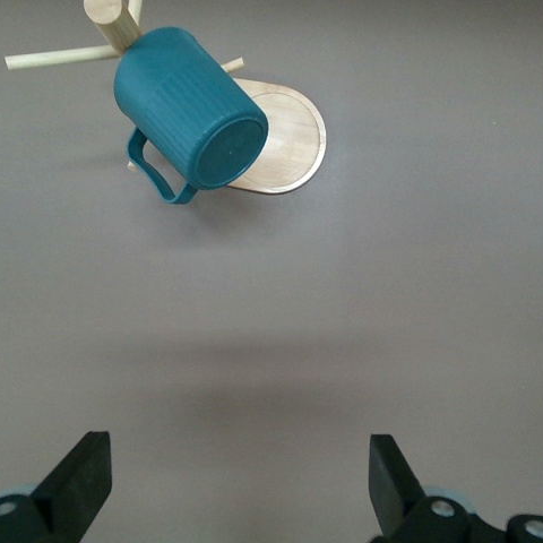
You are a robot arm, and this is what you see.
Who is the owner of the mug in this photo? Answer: The owner of the mug cannot be determined from the photo.
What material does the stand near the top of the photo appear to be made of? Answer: The stand appears to be made of light-coloured wood.
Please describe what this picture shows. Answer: The picture shows a blue mug hanging on a pale stand with pegs, set on a plain grey surface, with two black gripper fingers visible at the bottom corners.
Under 10cm from my fingertips to the cup at (x=192, y=122)? Answer: no
